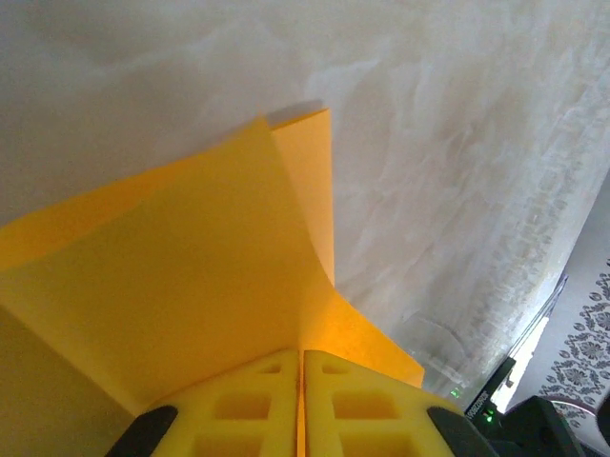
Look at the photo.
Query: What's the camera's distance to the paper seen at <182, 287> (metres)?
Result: 0.062
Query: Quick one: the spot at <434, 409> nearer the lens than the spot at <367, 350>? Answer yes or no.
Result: Yes.
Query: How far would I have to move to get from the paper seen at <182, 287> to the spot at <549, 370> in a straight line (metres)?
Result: 0.747
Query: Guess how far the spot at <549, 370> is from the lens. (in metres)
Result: 0.622
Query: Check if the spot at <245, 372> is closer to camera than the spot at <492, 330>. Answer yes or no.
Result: Yes.
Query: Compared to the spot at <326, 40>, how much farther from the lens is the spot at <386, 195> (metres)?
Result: 0.035
